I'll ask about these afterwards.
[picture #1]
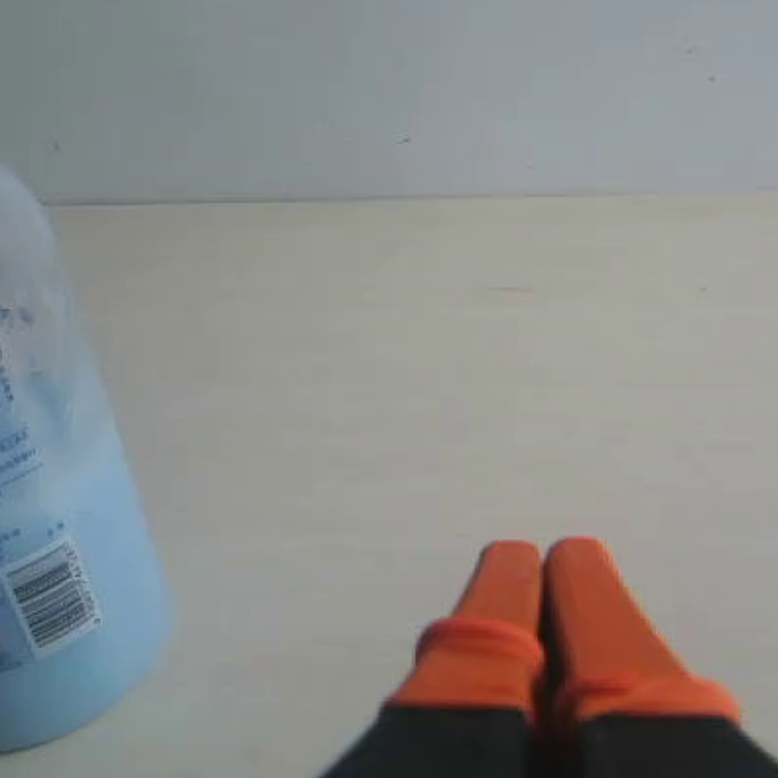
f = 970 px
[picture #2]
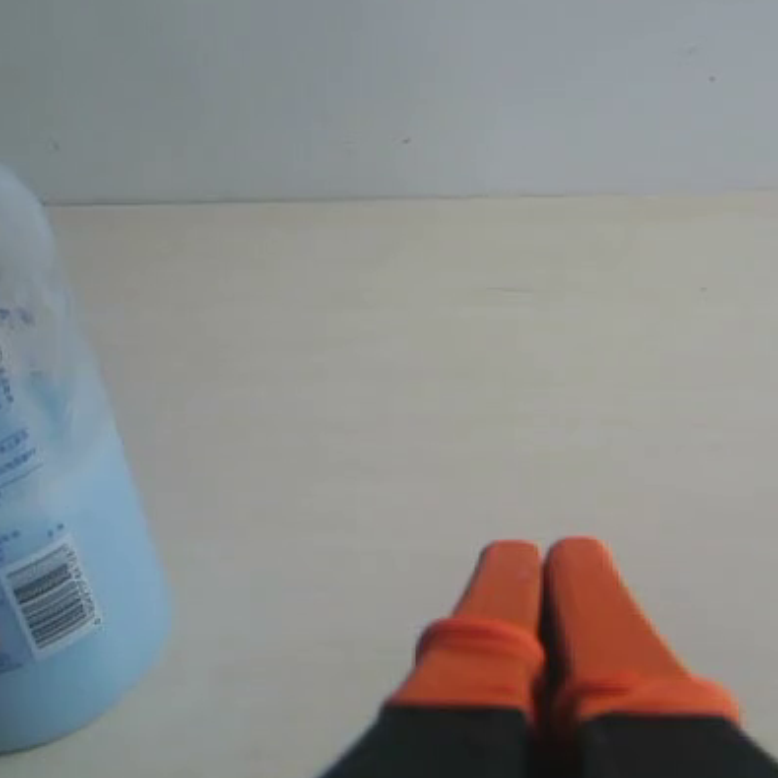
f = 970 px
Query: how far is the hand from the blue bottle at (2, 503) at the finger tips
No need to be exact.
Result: roughly 0.21m
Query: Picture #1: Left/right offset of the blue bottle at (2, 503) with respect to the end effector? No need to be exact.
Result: left by 0.15m
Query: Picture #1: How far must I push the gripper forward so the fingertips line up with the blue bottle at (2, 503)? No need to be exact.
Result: roughly 0.14m
